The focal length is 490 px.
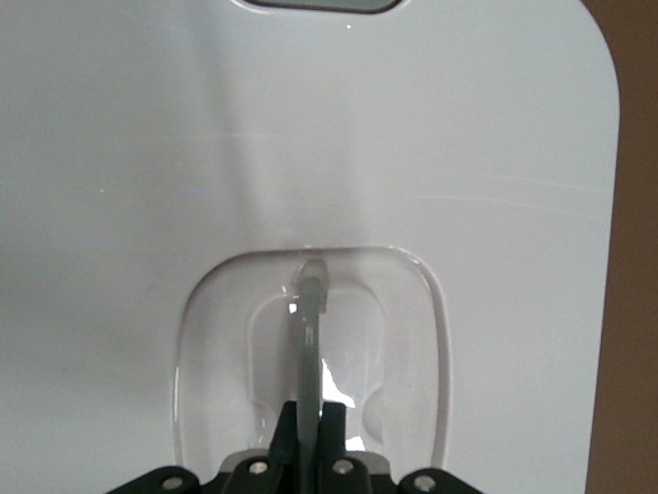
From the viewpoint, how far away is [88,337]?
165mm

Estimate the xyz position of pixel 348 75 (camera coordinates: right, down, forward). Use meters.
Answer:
(0.007, -0.058, 0.169)

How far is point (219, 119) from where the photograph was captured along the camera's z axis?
6.41 inches

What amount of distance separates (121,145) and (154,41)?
3.4 cm

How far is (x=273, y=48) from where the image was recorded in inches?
6.39

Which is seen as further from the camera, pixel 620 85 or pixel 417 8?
pixel 620 85

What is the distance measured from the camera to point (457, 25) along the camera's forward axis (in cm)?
17.3

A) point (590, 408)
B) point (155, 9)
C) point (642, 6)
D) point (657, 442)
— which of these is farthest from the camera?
point (657, 442)

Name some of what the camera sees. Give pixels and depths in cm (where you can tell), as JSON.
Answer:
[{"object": "lid", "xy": [315, 117], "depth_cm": 16.9}, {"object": "upright clear handle", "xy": [308, 319]}]

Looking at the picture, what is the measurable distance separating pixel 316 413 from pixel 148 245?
0.256 feet

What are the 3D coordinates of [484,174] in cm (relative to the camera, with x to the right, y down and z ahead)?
(5.8, -2.7, 18.2)

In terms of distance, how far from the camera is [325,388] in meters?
0.183

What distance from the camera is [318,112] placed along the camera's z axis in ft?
0.554

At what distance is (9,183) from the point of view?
0.507ft

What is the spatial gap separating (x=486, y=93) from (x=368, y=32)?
0.048 m

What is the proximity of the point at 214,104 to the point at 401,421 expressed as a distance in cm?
13.6

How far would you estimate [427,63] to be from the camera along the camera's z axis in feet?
0.567
